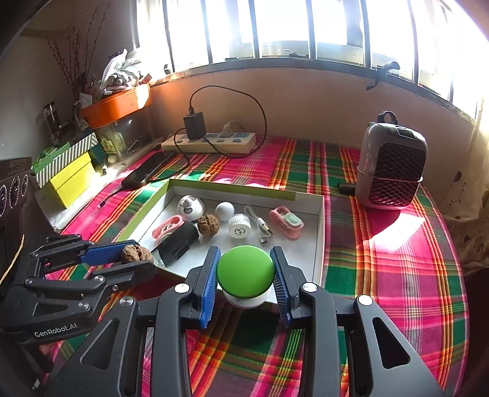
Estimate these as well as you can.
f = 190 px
- the green-domed button width (real): 3 cm
- the green-domed button depth value: 10 cm
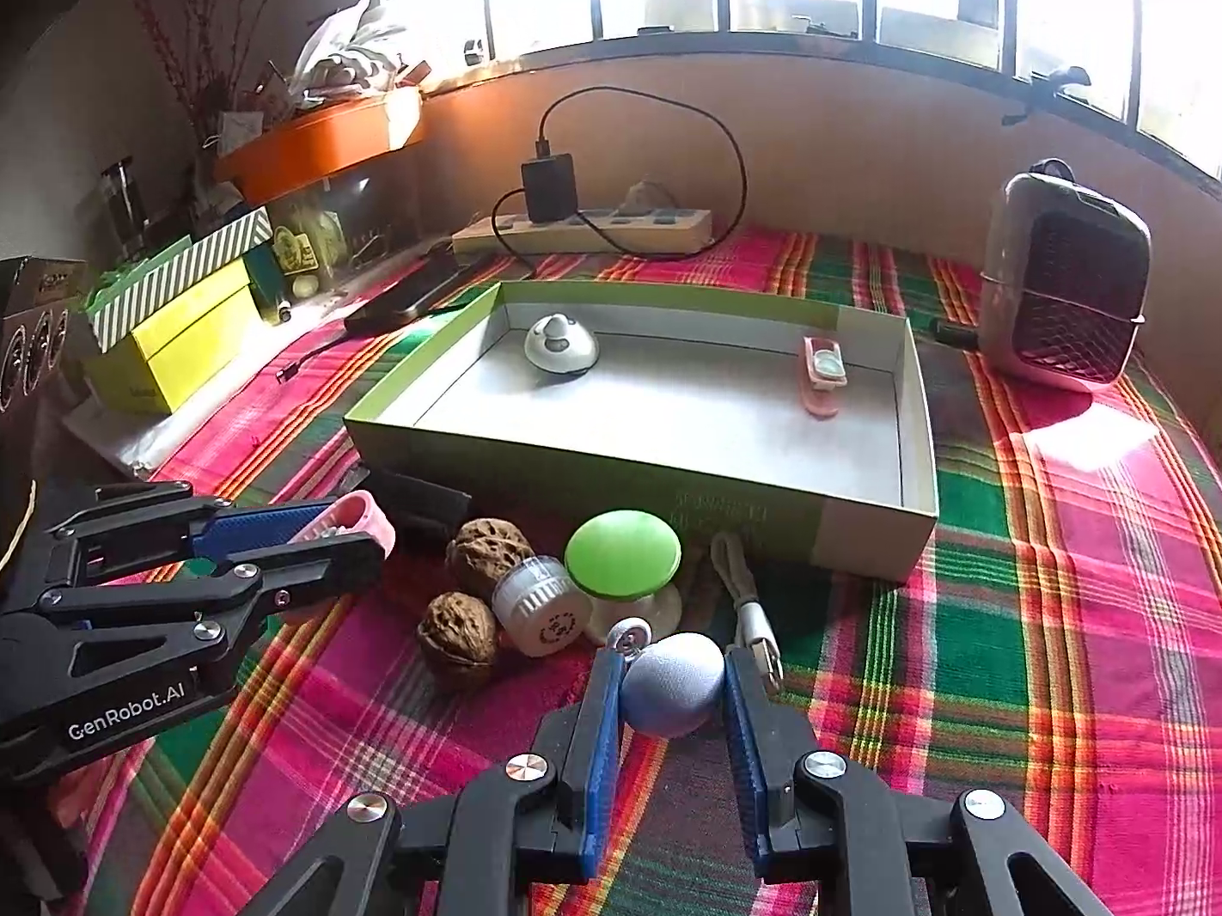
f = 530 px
- the white cap depth value: 15 cm
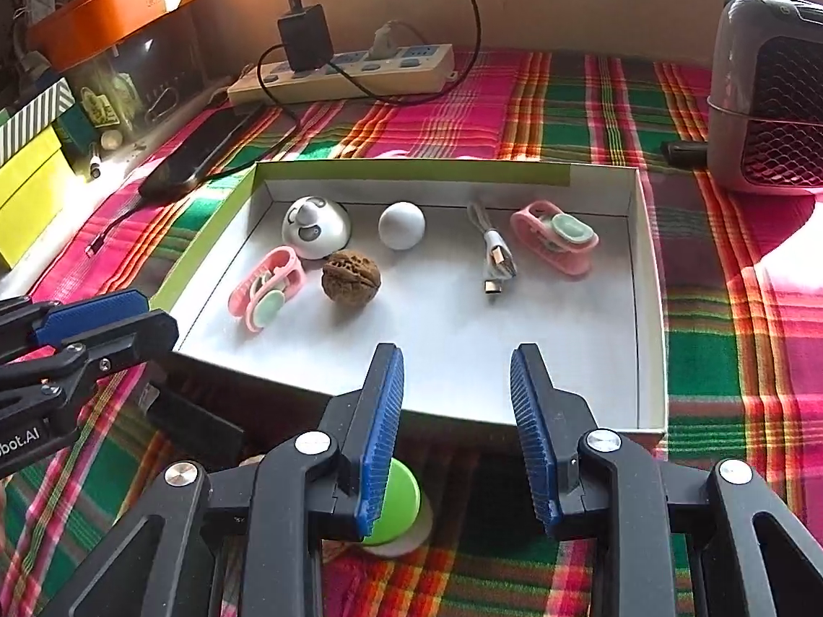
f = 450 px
- the plaid cloth depth value: 21 cm
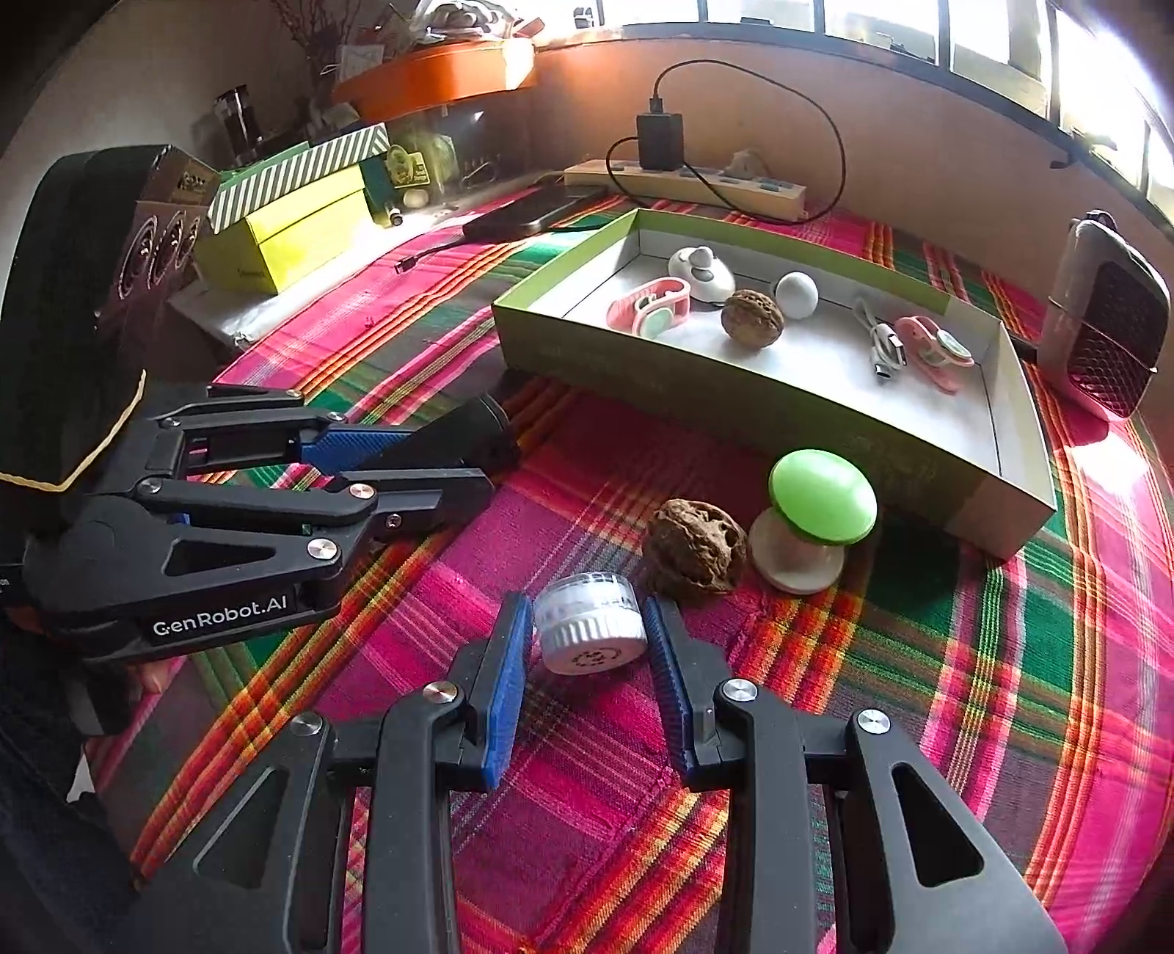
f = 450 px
- the walnut depth value: 11 cm
